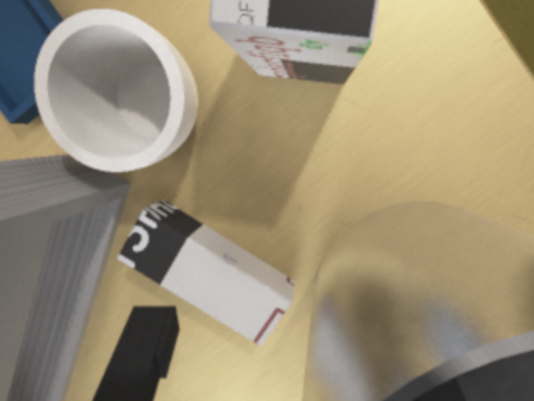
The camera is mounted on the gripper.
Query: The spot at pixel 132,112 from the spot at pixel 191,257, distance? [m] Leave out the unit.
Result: 0.07
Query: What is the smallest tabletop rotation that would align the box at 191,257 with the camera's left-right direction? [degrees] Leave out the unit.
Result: 32
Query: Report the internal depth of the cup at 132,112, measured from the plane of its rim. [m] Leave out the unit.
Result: 0.04
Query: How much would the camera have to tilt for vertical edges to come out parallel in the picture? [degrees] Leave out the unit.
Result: 79
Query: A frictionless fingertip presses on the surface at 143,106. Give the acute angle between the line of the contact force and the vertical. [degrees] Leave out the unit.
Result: 0
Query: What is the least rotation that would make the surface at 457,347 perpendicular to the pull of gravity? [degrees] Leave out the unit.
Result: 89
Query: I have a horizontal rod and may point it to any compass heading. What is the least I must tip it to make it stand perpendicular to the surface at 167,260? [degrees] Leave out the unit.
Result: 90
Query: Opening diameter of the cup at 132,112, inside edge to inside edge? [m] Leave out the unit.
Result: 0.04
